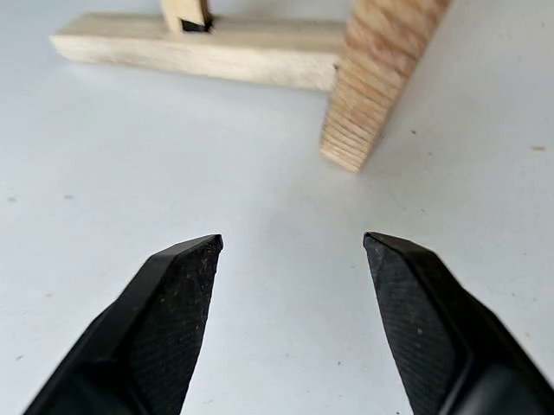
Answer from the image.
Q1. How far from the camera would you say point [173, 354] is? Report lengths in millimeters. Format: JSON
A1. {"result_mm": 66}

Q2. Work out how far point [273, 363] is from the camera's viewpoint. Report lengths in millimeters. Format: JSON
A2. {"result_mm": 104}

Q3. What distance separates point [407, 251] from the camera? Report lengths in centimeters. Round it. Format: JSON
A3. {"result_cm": 7}

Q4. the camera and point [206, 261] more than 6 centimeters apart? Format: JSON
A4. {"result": true}

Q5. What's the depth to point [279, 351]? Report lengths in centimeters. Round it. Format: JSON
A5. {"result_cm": 10}

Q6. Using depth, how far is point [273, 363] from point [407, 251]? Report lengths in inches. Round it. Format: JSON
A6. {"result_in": 3}

